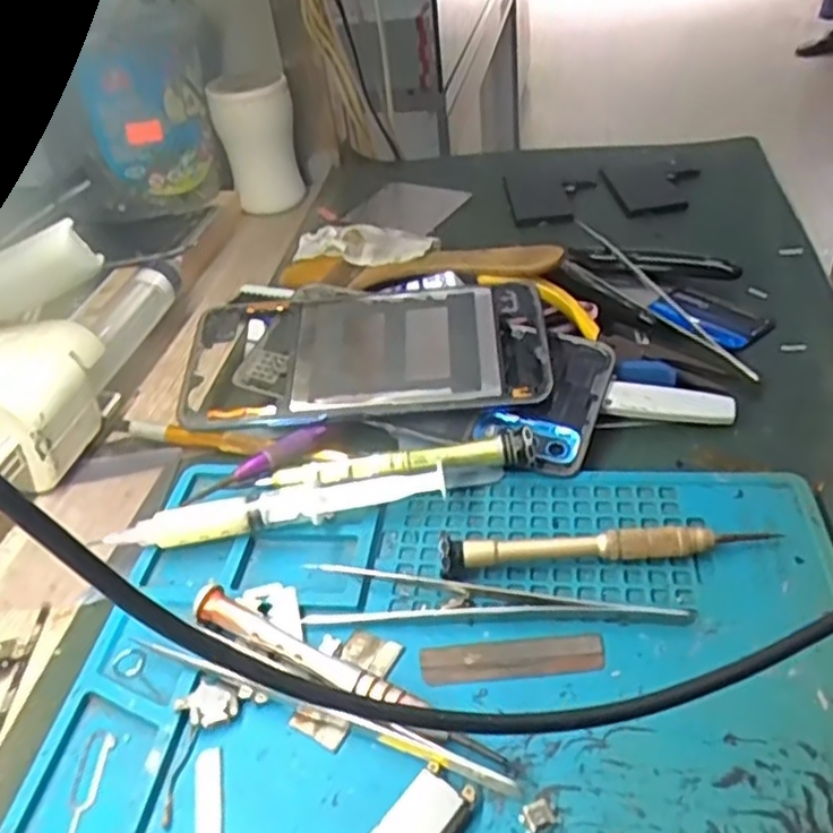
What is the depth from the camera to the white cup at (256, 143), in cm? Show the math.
Edge pixels: (243, 72), (272, 214)
Physical size across the line of sight ≈ 9.9 cm
Size in pixels = √((272 − 243)² + (214 − 72)²) = 145 px
Focal length ≈ 770 px
Distance from the camera = focal length × physical size / size in pixels = 770 × 9.9 / 145 = 52.6 cm
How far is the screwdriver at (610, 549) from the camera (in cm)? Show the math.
Edge pixels: (440, 553), (780, 538)
Physical size across the line of sight ≈ 11.7 cm
Size in pixels = √((780 − 440)² + (553 − 538)²) = 340 px
Distance from the camera = focal length × physical size / size in pixels = 770 × 11.7 / 340 = 26.5 cm
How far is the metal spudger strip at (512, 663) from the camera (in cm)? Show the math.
Edge pixels: (421, 667), (604, 651)
Physical size across the line of sight ≈ 5.8 cm
Size in pixels = √((604 − 421)² + (667 − 651)²) = 184 px
Distance from the camera = focal length × physical size / size in pixels = 770 × 5.8 / 184 = 24.3 cm
